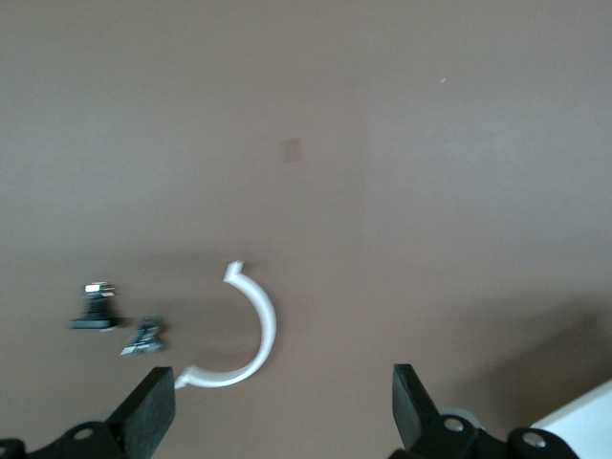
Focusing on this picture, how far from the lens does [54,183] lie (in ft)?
1.671

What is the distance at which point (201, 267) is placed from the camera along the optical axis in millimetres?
514

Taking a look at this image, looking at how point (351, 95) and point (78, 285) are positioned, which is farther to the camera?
point (78, 285)

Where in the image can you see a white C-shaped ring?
[269, 326]

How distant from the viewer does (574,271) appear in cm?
49.3

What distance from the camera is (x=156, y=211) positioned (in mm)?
508

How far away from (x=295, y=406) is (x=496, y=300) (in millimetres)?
318

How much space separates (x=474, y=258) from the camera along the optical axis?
497 millimetres

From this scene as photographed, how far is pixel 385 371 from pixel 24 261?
1.761 ft

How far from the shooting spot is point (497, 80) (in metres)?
0.471

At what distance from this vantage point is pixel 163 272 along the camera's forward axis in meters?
0.517

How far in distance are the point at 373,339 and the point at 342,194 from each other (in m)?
0.206

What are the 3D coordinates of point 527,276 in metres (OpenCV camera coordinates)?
(0.295, 0.058, 0.497)

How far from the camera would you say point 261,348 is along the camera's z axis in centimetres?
51.5

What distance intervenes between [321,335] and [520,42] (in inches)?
18.15

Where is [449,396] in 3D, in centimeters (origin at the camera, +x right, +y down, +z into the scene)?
(19.9, 23.0, 52.0)

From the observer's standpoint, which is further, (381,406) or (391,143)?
(381,406)
